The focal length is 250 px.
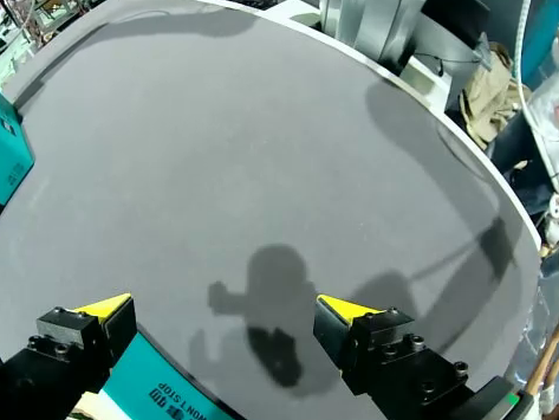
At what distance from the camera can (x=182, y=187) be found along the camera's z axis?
32.9cm

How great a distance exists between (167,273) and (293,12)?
1104 mm

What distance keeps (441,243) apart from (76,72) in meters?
0.85

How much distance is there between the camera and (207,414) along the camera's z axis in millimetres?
207

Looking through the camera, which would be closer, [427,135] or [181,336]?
[181,336]

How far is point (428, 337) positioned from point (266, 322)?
0.817 feet

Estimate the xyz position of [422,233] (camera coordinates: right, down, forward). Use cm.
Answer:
(22.1, 3.5, 33.8)

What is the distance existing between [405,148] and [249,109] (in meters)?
0.27

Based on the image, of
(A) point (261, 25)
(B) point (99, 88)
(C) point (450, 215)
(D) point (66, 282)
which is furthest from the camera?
(A) point (261, 25)

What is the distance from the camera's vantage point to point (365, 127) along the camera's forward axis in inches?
15.21

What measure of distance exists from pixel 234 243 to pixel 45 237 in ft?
1.09

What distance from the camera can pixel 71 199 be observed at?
0.31 meters

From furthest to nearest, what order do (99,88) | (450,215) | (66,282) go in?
(99,88), (450,215), (66,282)

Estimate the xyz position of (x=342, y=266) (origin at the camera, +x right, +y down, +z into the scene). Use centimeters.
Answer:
(8.3, 7.3, 31.4)

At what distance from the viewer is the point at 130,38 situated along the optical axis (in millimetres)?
440

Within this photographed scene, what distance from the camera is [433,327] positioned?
0.30 metres

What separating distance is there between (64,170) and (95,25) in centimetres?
60.1

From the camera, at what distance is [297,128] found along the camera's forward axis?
1.224 feet

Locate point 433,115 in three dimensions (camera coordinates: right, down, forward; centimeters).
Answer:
(32.6, -18.9, 42.0)

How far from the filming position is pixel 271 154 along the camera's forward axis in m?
0.35

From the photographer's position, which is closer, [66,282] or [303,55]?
[66,282]

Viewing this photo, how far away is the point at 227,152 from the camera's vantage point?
351 millimetres
